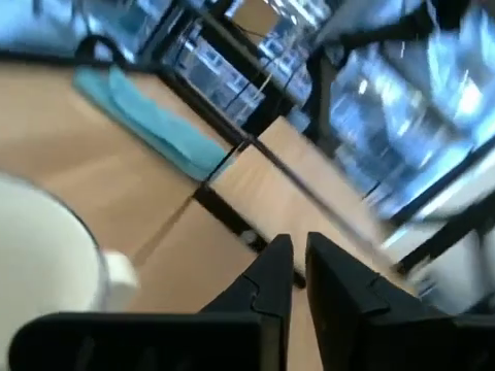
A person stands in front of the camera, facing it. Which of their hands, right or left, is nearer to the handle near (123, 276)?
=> right
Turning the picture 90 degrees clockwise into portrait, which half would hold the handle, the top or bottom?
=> top
